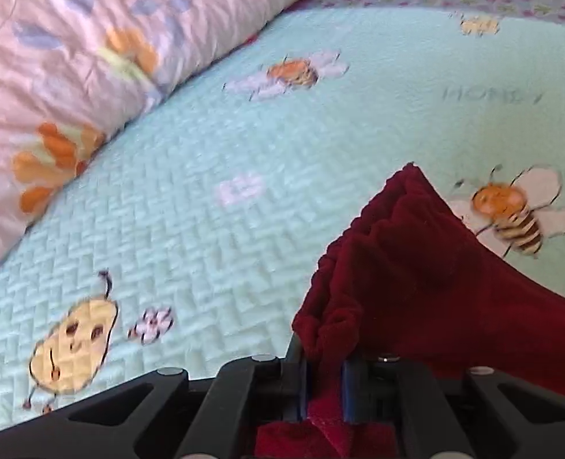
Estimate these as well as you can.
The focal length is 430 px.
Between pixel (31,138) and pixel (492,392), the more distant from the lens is pixel (31,138).
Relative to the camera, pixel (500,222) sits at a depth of 29.9 cm.
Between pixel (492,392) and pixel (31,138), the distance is 48.7 cm.
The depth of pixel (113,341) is 28.7 cm.
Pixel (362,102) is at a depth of 47.6 cm.
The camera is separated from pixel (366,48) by 61.2 cm.
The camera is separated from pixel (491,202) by 31.8 cm.
